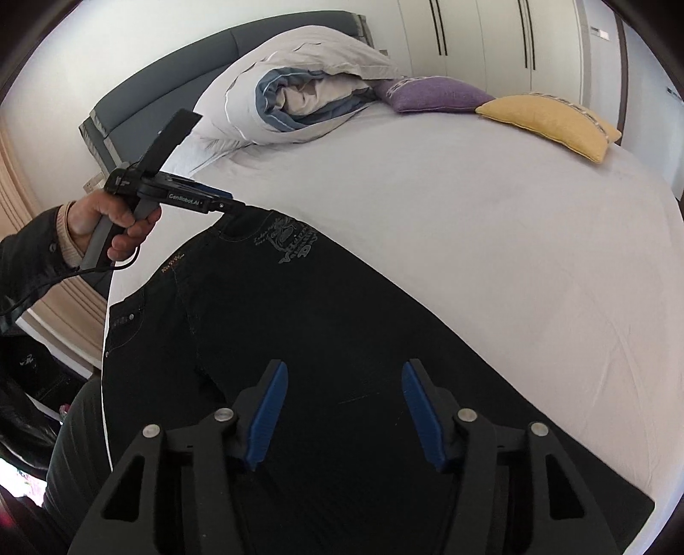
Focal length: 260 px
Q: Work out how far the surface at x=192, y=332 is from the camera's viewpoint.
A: 247 mm
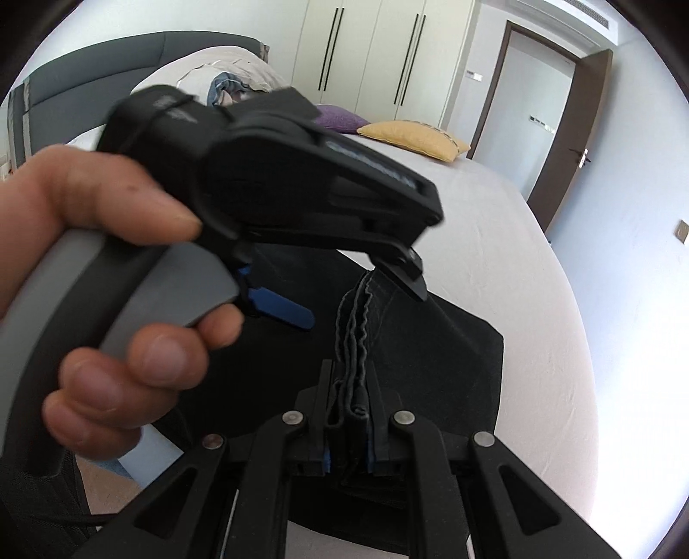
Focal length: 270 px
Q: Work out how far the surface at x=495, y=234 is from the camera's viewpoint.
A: 512 mm
